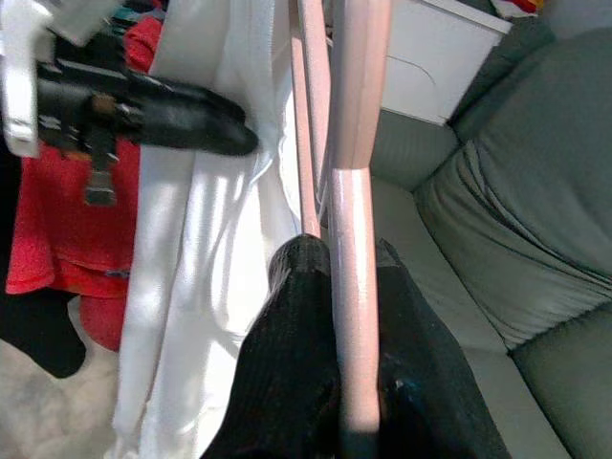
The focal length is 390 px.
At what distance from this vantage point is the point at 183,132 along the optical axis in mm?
209

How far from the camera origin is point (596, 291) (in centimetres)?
66.7

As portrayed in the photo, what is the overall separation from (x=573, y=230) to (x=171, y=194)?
28.13 inches

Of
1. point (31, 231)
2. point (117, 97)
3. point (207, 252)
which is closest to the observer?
point (117, 97)

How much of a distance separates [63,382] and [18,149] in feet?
2.605

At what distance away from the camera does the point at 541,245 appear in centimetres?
72.0

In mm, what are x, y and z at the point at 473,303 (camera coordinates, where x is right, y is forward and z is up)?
(338, 766, -153)

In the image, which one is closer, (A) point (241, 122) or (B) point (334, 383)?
(B) point (334, 383)

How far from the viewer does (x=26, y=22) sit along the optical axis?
6.02 inches

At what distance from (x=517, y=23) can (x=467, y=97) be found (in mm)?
279

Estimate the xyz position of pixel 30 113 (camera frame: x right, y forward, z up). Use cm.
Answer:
(-12.5, 17.5, 5.2)

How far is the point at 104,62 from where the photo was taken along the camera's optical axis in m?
0.187

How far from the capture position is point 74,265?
0.496m

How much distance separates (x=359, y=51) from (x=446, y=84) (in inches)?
42.18

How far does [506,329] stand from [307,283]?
77.7 cm

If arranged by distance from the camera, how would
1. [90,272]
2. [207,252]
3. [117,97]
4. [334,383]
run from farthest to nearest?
[90,272] > [207,252] > [117,97] > [334,383]

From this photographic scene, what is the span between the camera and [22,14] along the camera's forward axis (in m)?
0.151

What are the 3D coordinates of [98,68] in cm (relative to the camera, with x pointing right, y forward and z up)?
(-9.9, 18.4, 7.6)

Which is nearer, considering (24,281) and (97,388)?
(24,281)

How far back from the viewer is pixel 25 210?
40.6 cm

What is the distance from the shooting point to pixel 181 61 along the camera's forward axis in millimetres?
217

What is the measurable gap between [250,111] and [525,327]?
70.2 cm

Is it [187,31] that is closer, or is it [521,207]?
[187,31]
